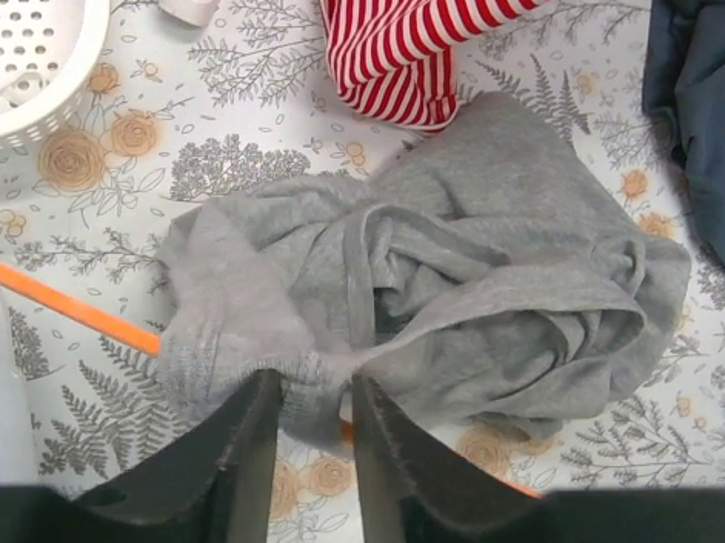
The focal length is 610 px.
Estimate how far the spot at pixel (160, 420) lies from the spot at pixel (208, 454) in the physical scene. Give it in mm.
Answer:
295 millimeters.
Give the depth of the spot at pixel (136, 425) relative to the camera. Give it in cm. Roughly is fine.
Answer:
35 centimeters.
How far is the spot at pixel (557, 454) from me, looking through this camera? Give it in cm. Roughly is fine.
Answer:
42 centimeters.
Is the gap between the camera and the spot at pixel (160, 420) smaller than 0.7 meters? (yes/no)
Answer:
Yes.
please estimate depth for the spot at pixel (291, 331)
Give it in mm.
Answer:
158 millimeters.
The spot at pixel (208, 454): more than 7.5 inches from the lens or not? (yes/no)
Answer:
No.
